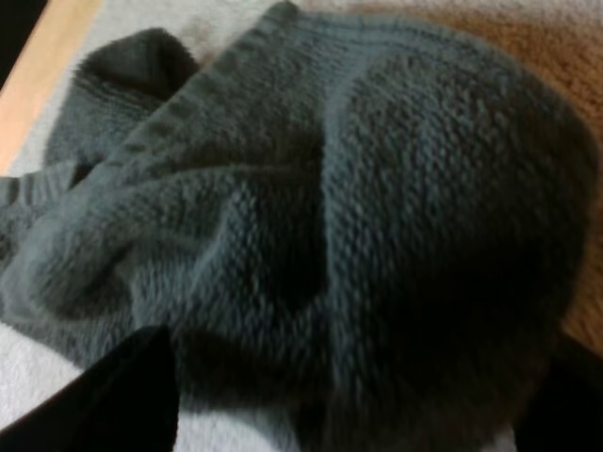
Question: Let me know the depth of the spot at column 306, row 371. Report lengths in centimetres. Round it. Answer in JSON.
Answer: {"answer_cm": 11}

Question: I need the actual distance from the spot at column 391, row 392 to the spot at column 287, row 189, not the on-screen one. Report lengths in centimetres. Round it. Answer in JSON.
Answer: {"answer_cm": 5}

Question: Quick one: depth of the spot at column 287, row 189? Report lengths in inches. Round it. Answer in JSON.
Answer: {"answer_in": 5}

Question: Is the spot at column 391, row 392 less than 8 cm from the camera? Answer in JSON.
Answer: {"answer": false}

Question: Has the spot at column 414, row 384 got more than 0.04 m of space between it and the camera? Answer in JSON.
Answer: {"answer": true}

